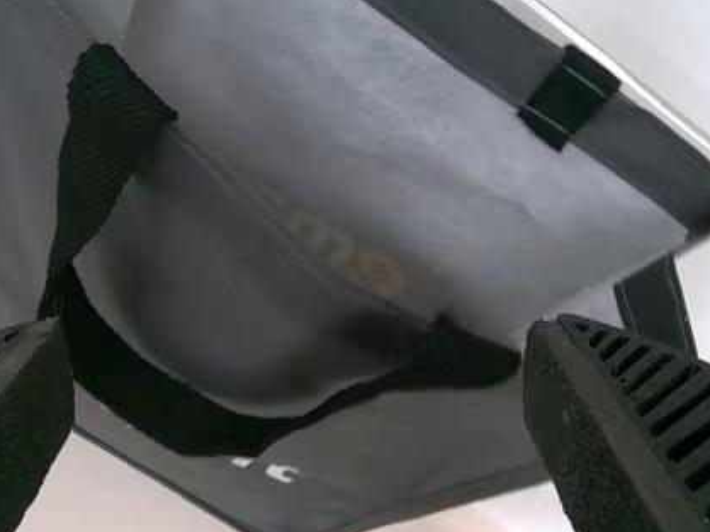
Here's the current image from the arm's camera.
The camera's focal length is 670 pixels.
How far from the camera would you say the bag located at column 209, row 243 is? 7.6 in
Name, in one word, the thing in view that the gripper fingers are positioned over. Bag
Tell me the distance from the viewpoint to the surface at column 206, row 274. 8.0 in
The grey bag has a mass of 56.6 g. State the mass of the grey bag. 56.6 g
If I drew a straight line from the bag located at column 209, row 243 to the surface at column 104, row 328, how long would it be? 3.6 in
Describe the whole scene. A grey bag with black straps lies open on a pale surface, filling most of the view. One black strap loops across its near side, and faint lettering shows through the material. Dark gripper fingers reach in from the left and right edges.
